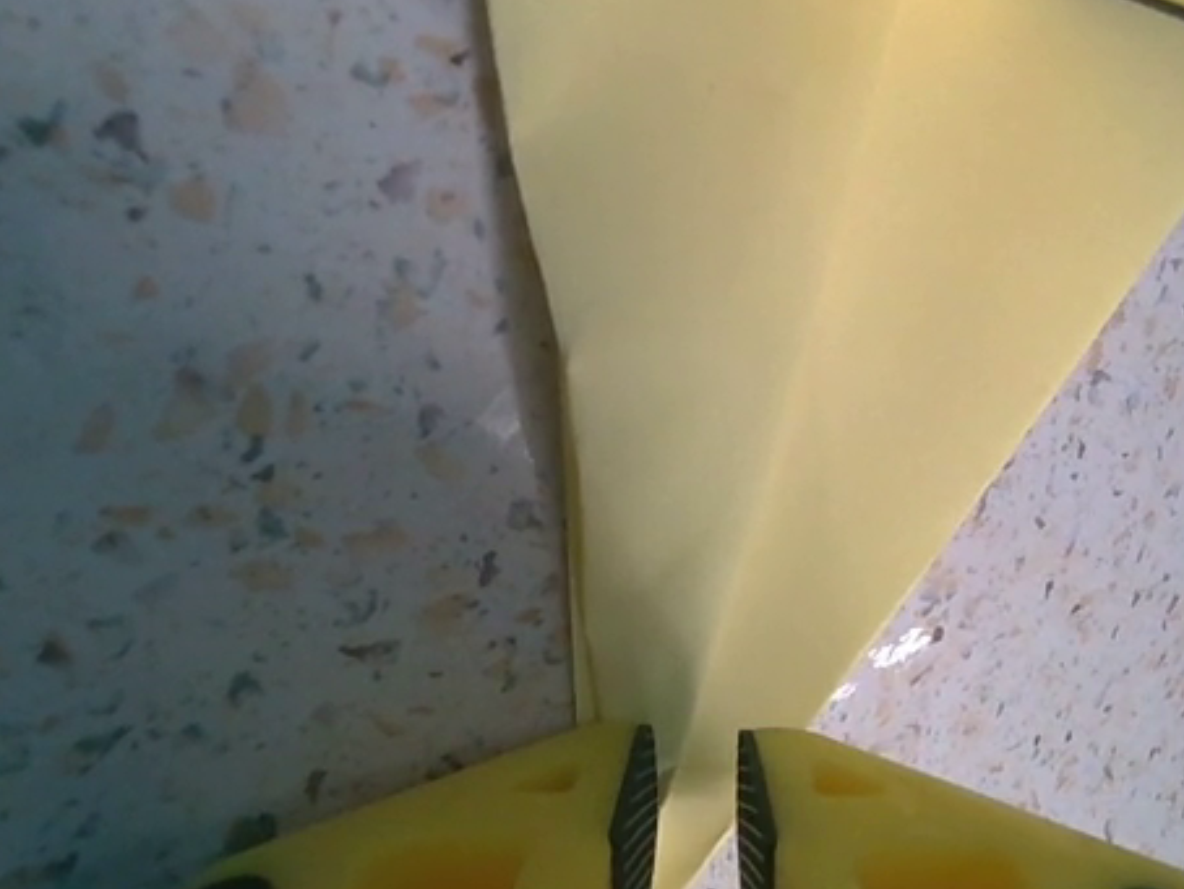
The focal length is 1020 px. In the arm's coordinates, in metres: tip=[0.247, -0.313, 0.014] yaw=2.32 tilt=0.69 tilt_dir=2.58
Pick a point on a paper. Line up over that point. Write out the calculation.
Paper: pixel (851, 165)
Going straight down, the gripper lands at: (668, 751)
Offset right in the picture ≈ 0.021 m
Offset up in the picture ≈ 0.053 m
Picture right, in the arm's axes = (cos(yaw), sin(yaw)) = (cos(2.32), sin(2.32)) = (-0.681, 0.732)
Picture up, in the arm's axes = (-sin(yaw), cos(yaw)) = (-0.732, -0.681)
Move = offset right × picture right + offset up × picture up = 0.021 × (-0.681, 0.732) + 0.053 × (-0.732, -0.681) = (-0.053, -0.021) m
Target = tip + move = (0.247, -0.313) + (-0.053, -0.021) = (0.194, -0.334) m
Distance to move = √((-0.053)² + (-0.021)²) = 0.057 m
Lined up before the move (within 0.02 m)? 0.057 ≥ 0.02, so no
